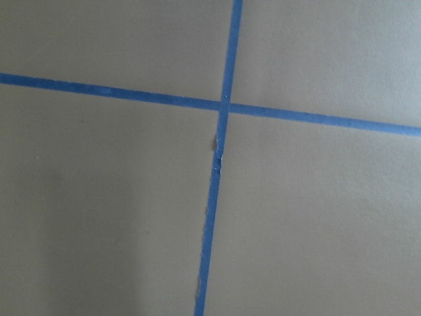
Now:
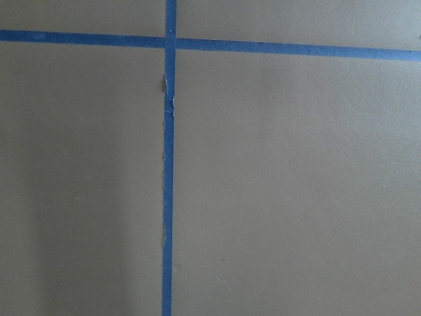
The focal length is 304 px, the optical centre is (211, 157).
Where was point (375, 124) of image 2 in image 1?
[406, 195]
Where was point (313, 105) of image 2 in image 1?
[350, 173]
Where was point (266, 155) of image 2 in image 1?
[303, 217]
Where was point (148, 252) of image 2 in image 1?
[182, 303]
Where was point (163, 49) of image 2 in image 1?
[217, 112]
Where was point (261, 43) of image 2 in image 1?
[306, 113]
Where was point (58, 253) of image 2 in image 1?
[94, 298]
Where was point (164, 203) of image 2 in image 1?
[202, 255]
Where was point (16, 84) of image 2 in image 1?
[78, 132]
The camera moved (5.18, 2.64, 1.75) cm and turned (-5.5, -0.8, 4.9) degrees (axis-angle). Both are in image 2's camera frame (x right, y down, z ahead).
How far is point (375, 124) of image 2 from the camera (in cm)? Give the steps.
Same point in image 1: (406, 195)
Lens distortion: small
Without the rotation = (406, 195) rotated by (5.5, 0.8, -4.9) degrees = (412, 149)
Parallax in x = 412 - 375 = 37 px
Pixels from centre = 412 - 211 = 201 px
Depth = (focal length * move right - pixels from centre * move ahead) / parallax = (304 * 5.18 - 201 * 1.75) / 37 = (1574.72 - 351.75) / 37 = 1222.97 / 37 = 33.1 cm
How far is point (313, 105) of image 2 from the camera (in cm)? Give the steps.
Same point in image 1: (350, 173)
Lens distortion: small
Without the rotation = (350, 173) rotated by (5.5, 0.8, -4.9) degrees = (355, 132)
Parallax in x = 355 - 313 = 42 px
Pixels from centre = 355 - 211 = 144 px
Depth = (focal length * move right - pixels from centre * move ahead) / parallax = (304 * 5.18 - 144 * 1.75) / 42 = (1574.72 - 252) / 42 = 1322.72 / 42 = 31.5 cm
